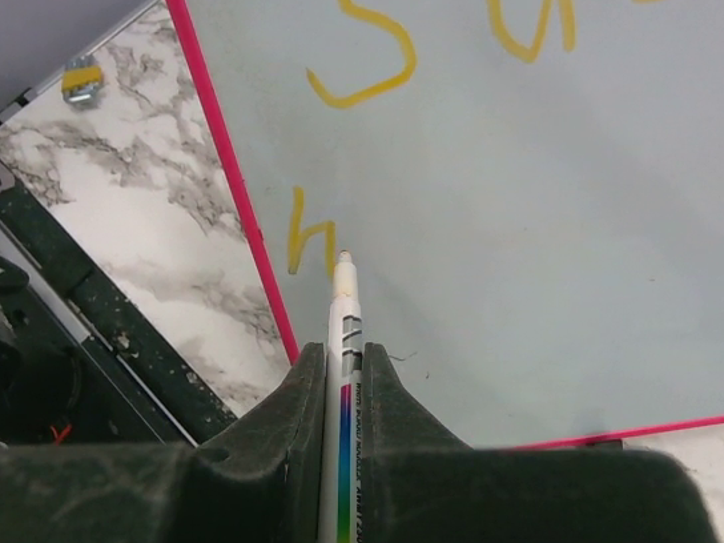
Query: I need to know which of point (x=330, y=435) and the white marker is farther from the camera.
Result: the white marker
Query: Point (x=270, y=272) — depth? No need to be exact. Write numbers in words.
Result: two hundred fourteen millimetres
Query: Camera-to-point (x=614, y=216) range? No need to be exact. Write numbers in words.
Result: two hundred five millimetres
